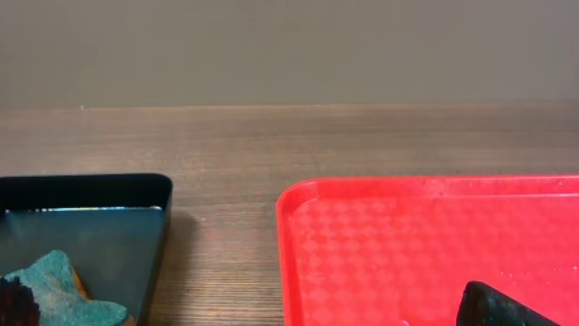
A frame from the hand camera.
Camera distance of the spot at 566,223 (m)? 0.395 metres
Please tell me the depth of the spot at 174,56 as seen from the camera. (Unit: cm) 57.1 centimetres
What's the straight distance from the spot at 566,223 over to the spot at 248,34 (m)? 0.407 metres
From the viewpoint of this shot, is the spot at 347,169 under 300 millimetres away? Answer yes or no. No
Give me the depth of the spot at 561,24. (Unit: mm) 588 millimetres
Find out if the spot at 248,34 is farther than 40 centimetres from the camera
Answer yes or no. Yes
